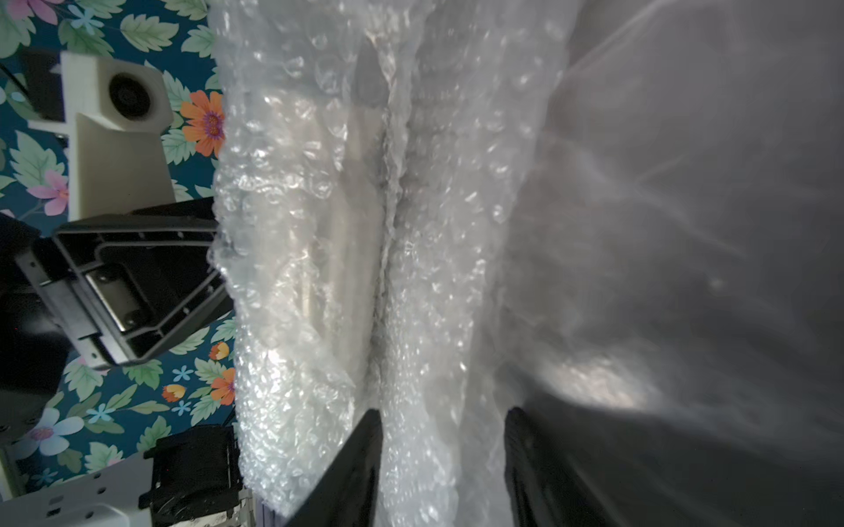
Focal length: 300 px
Compute the distance from the fingertips to the bubble wrap at x=332, y=127. Answer in millimeters. Answer: 93 millimeters
